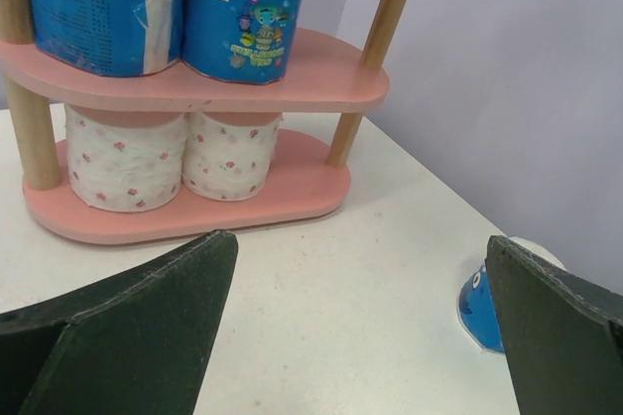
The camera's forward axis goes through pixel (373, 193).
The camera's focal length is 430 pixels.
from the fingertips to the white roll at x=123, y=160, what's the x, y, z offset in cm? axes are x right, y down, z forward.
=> (-24.0, -4.9, 26.9)
